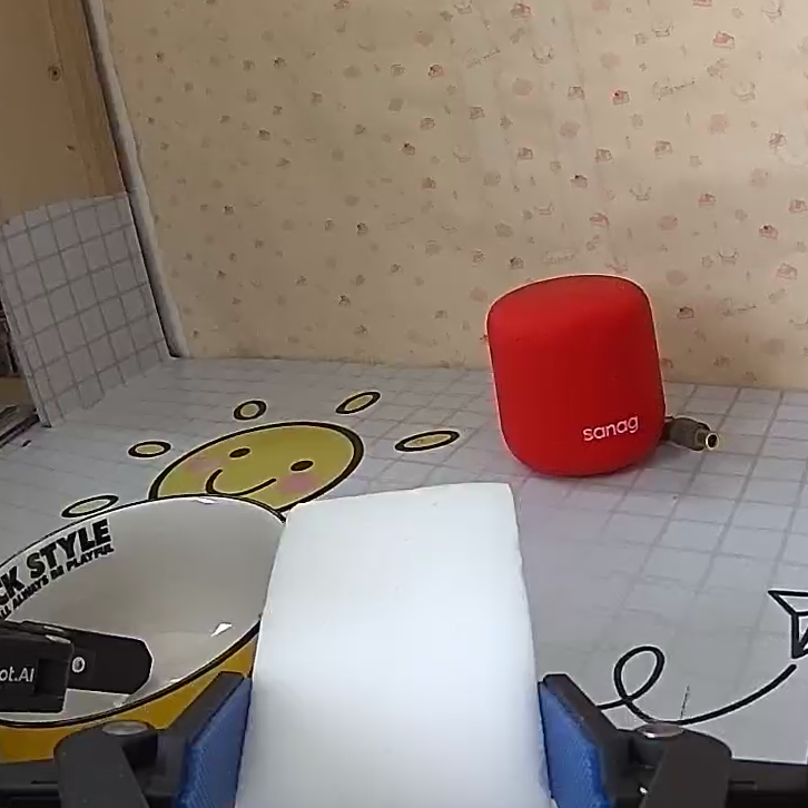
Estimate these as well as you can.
Mirror this picture across its vertical midline: is the red speaker now left or right of centre? -> left
To reach the soft white sponge block at 362,739 starting at the red speaker, which would be the wrong way to move in the image, left or right? -> right
Which is safer from a crop that removes the top part of the photo, the soft white sponge block at 362,739 or the red speaker? -> the soft white sponge block
If the left and right halves of the photo were swapped, would the part of the bowl at 176,573 end up in the right half? -> yes
